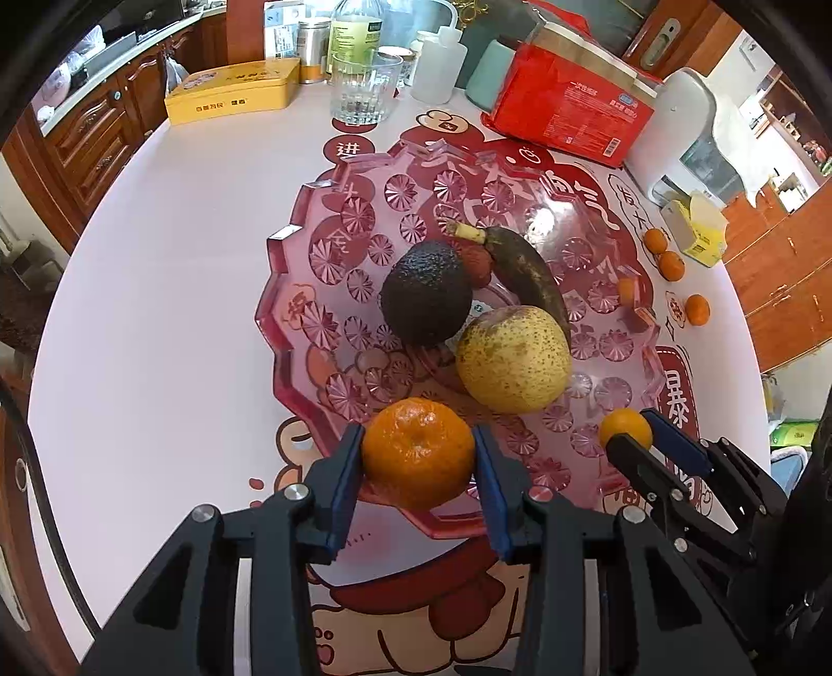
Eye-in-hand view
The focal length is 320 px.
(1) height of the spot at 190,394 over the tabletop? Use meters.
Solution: 0.000 m
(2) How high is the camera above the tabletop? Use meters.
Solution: 0.205 m
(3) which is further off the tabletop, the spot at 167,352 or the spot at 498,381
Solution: the spot at 498,381
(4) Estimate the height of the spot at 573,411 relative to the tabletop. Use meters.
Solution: 0.029 m
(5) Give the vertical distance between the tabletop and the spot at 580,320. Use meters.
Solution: 0.026 m
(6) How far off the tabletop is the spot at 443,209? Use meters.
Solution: 0.032 m
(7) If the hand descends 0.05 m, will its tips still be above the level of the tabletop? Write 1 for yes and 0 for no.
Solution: 1
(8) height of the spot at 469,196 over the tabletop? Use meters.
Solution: 0.040 m
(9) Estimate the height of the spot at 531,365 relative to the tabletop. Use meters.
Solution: 0.069 m
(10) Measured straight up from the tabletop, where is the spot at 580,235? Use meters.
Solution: 0.054 m
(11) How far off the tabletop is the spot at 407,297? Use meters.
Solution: 0.052 m
